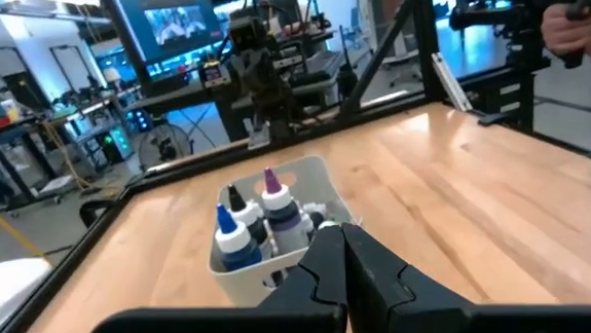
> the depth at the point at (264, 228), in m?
0.323 meters
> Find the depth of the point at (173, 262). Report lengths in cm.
45.6 centimeters
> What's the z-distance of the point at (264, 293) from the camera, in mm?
274 millimeters
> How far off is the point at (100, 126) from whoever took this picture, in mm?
4294 millimeters
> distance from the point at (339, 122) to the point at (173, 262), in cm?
46.3 centimeters
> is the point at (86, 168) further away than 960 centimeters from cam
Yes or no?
No
